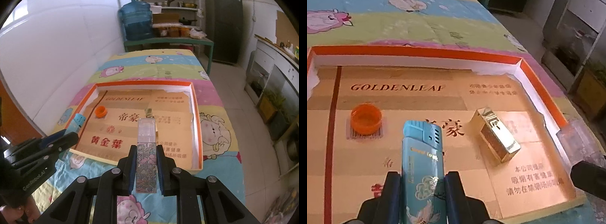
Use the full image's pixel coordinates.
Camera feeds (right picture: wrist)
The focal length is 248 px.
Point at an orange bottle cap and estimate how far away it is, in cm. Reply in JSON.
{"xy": [367, 119], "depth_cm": 23.8}
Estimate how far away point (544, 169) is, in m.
0.246
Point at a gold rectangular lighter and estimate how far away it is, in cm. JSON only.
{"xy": [495, 135], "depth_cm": 24.2}
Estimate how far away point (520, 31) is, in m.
1.881
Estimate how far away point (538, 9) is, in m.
2.069
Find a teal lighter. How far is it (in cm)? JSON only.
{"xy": [423, 196], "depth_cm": 11.8}
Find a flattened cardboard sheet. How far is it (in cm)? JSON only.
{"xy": [419, 92], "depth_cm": 29.5}
